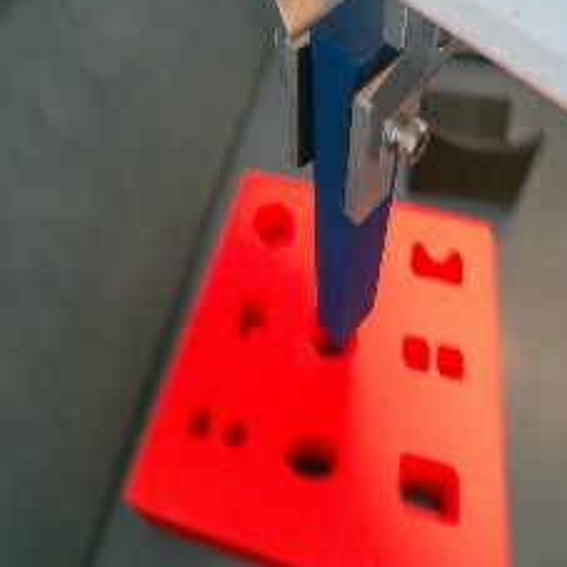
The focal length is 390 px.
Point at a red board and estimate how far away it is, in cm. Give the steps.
Location: (271, 440)
Edges: (179, 349), (499, 417)
Size in pixels = √((499 − 179)² + (417 − 349)²) = 327 px
Physical size ≈ 22.9 cm
Depth = focal length × physical size / size in pixels = 390 × 22.9 / 327 = 27.3 cm
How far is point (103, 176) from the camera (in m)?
0.335
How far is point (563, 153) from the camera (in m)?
0.470
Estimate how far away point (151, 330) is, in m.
0.337
